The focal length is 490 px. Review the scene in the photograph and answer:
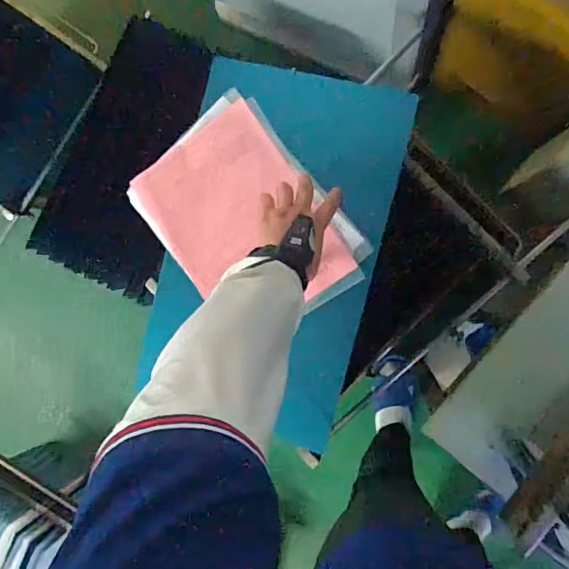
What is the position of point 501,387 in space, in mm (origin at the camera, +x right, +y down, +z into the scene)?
(360, 170, 819)

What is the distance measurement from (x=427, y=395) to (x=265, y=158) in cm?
49.8

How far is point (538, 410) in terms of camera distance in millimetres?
783

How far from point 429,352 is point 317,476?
0.957 ft

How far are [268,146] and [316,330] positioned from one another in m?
0.27

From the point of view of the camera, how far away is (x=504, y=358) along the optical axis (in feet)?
2.68

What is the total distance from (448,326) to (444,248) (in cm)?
13.6

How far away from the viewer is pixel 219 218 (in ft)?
2.36

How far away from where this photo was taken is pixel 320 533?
2.501ft

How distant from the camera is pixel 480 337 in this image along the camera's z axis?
2.752 ft

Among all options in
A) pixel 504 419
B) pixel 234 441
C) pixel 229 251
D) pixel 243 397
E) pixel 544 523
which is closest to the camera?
pixel 234 441

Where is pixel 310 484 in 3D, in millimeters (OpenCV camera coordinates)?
(40, 314, 775)

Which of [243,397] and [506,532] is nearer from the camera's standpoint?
[243,397]

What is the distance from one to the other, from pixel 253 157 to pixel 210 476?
0.53m

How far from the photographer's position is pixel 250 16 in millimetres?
1240

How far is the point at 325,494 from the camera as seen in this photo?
799mm

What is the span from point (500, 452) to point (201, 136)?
0.69 metres

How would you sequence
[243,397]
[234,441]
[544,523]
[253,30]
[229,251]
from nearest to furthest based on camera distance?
[234,441]
[243,397]
[544,523]
[229,251]
[253,30]

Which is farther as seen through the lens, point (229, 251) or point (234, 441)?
point (229, 251)

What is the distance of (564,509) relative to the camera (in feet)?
1.77

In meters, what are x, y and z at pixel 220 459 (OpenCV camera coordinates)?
(-0.035, 0.094, 0.266)

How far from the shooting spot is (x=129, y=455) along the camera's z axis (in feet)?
0.83

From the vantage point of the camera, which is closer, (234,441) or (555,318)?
(234,441)
